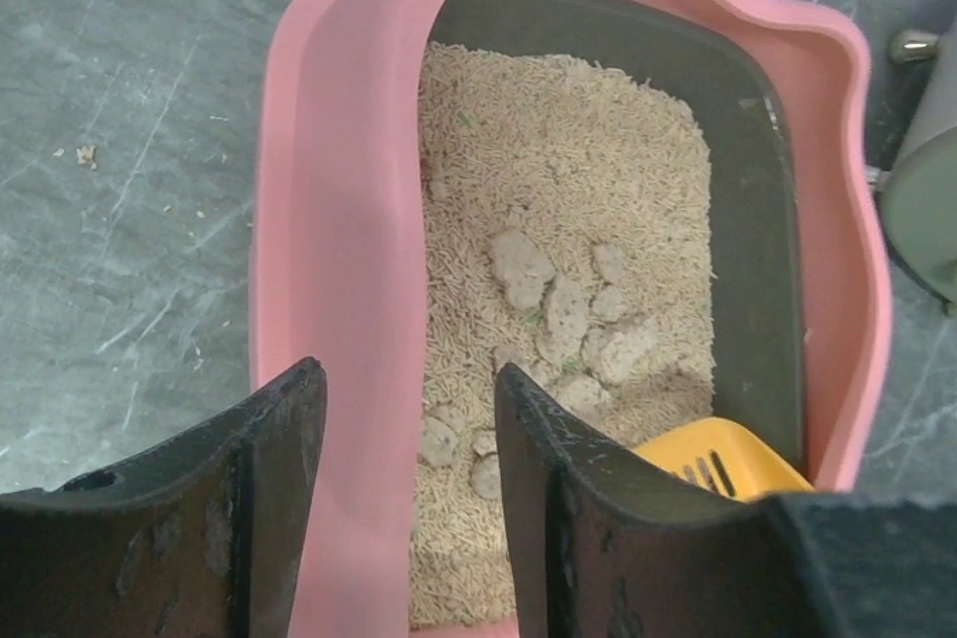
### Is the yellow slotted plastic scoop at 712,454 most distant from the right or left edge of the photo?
left

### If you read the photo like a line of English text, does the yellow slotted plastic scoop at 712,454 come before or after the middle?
after

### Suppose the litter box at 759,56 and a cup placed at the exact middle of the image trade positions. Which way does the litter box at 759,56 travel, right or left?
left

